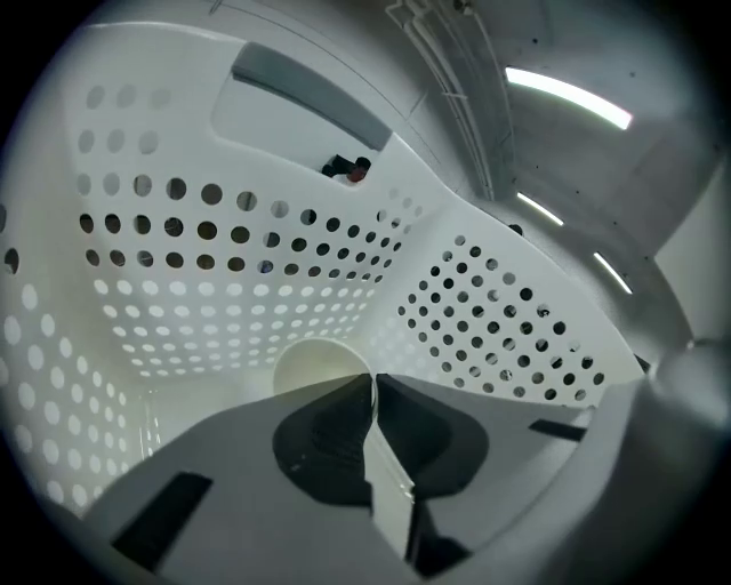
> depth of the point at (484, 189) relative to the point at (321, 168), how much more
1.89 m
> How far back from the lens is the point at (295, 154)?
1.54 m
> Depth of the point at (312, 154) from the viewer?
1.65 m
